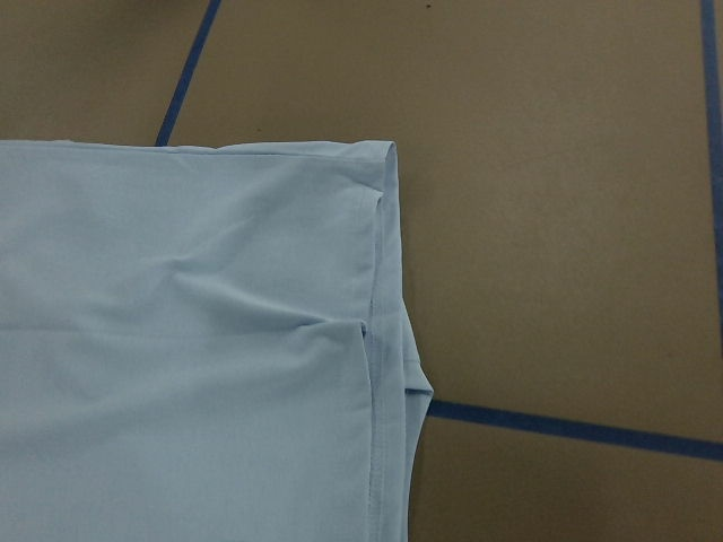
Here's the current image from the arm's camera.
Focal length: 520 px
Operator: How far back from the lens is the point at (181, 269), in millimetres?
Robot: That's 354 mm.
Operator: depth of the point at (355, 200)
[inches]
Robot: The point at (355, 200) sits about 14.3 in away.
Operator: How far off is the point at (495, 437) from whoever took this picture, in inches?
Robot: Estimated at 11.8 in.
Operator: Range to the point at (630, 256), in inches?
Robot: Roughly 13.1 in from the viewpoint.
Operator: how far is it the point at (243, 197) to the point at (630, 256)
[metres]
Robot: About 0.263 m, straight-line.
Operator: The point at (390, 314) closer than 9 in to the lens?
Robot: no
